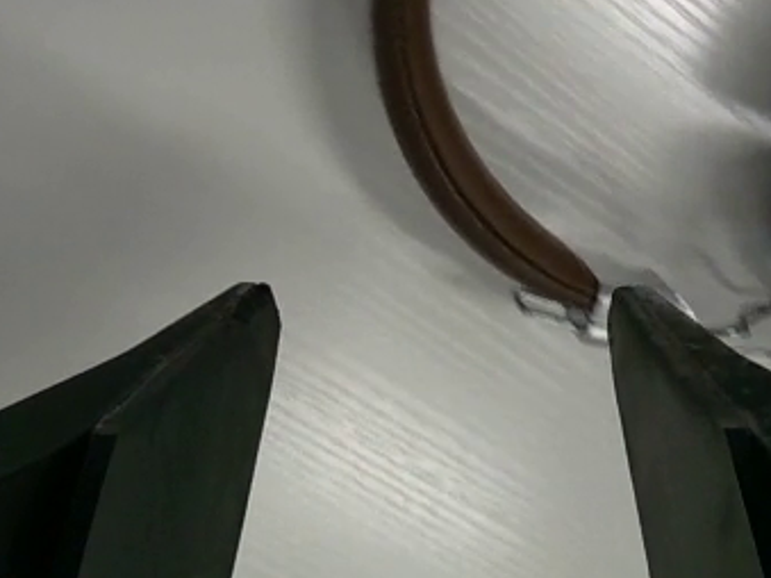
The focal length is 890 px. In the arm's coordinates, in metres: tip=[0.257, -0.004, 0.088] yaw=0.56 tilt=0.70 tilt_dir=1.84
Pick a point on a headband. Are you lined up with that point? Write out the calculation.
Headband: pixel (424, 80)
Where the gripper would land if it went straight down: (376, 199)
Gap right in the picture ~ 0.008 m
Gap up in the picture ~ 0.033 m
Picture right, in the arm's axes = (cos(yaw), sin(yaw)) = (cos(0.56), sin(0.56)) = (0.847, 0.531)
Picture up, in the arm's axes = (-sin(yaw), cos(yaw)) = (-0.531, 0.847)
Move = gap right * picture right + gap up * picture up = 0.008 * (0.847, 0.531) + 0.033 * (-0.531, 0.847) = (-0.011, 0.032) m
Target = tip + move = (0.257, -0.004) + (-0.011, 0.032) = (0.246, 0.028) m
Length of the move = sqrt((-0.011)**2 + 0.032**2) = 0.034 m
Lined up (within 0.02 m)? 0.034 >= 0.02, so no
